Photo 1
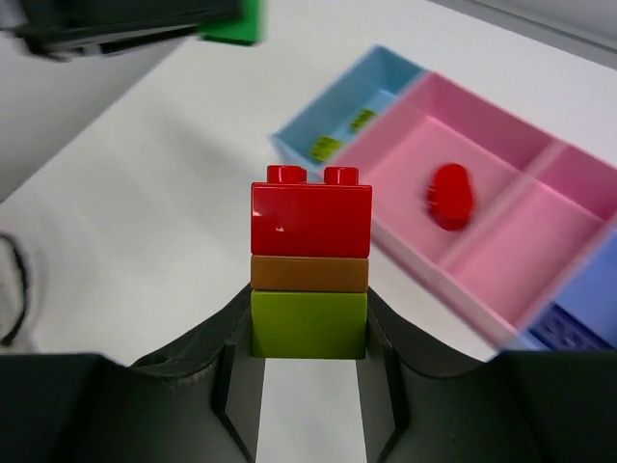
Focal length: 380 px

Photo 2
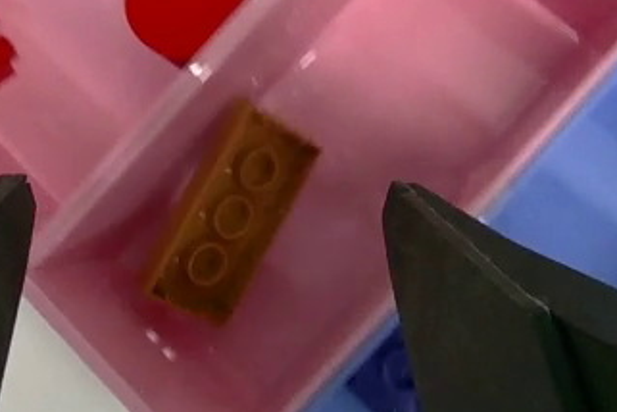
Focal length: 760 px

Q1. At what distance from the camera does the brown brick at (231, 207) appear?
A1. 24.8 centimeters

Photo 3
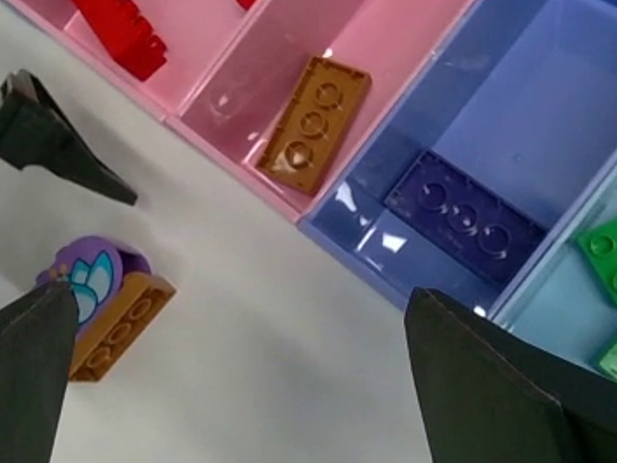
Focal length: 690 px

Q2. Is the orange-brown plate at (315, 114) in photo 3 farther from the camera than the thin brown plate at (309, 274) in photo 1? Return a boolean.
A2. true

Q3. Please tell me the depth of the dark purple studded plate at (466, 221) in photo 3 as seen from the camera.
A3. 29.8 centimeters

